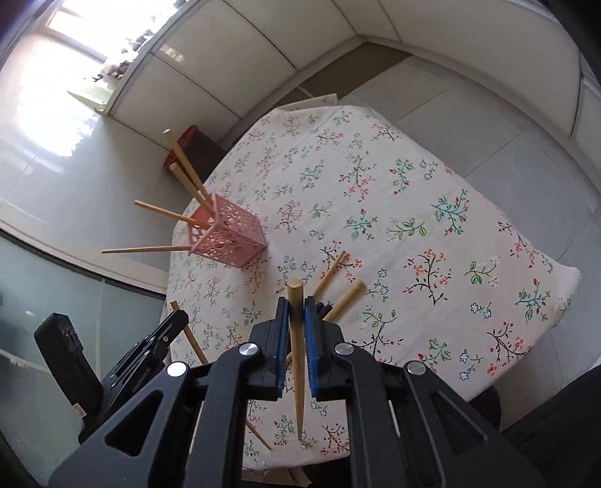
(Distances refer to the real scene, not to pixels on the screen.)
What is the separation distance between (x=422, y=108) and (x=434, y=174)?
53.2cm

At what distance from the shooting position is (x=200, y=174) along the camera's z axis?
99.4cm

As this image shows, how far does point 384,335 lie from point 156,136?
133.5cm

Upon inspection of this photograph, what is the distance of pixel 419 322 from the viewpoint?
0.634 feet

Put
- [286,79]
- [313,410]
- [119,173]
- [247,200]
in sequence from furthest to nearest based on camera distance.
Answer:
1. [286,79]
2. [119,173]
3. [247,200]
4. [313,410]

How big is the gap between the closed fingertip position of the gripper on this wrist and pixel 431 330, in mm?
144

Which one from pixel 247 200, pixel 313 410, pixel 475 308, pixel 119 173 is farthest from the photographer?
pixel 119 173

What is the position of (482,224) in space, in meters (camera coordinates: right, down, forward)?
(0.189, -0.024, 0.178)

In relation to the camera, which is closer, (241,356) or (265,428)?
(241,356)

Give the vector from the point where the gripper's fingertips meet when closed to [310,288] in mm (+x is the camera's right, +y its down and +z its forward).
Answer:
(16, 14, 153)

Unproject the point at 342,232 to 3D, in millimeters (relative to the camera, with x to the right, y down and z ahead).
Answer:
(57, -20, 282)

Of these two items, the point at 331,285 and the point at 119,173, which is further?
the point at 119,173

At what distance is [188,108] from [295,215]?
104.1 centimetres

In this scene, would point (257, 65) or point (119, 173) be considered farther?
point (257, 65)

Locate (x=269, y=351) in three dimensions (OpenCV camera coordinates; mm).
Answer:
(-10, 38, 79)

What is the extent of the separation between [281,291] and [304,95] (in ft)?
3.38

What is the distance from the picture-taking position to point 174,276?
539 mm

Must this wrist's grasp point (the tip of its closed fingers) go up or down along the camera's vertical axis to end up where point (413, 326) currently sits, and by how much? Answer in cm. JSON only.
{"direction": "down", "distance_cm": 4.0}

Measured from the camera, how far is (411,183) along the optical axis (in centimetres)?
24.3

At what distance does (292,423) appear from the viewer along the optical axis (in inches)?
8.96

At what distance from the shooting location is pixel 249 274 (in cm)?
36.0

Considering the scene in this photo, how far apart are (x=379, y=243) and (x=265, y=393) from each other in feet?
0.71

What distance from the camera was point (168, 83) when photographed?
0.77m

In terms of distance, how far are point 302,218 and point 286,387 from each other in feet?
0.76

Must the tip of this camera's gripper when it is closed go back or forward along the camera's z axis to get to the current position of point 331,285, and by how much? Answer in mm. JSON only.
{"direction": "forward", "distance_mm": 138}

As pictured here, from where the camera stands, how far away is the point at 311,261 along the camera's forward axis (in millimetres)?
295

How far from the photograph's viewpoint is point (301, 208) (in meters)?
0.34
